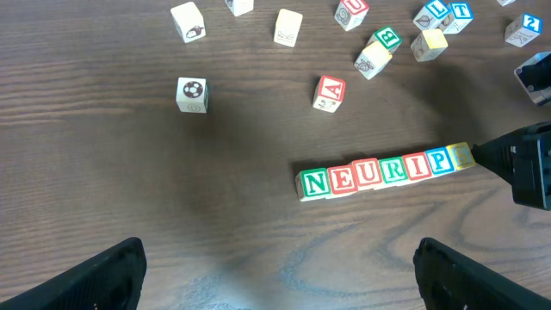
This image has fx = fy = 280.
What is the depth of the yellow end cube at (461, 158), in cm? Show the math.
Real size ≈ 3.0 cm
Endpoints: (456, 144), (465, 168)
Size in the image = √((465 − 456)² + (168 − 144)²) = 26 px
Distance from the camera = focal length × real size ÷ size in the image = 280 × 3.0 ÷ 26 = 32.3 cm
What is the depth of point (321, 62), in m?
0.377
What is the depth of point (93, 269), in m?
0.074
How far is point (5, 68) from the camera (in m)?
0.323
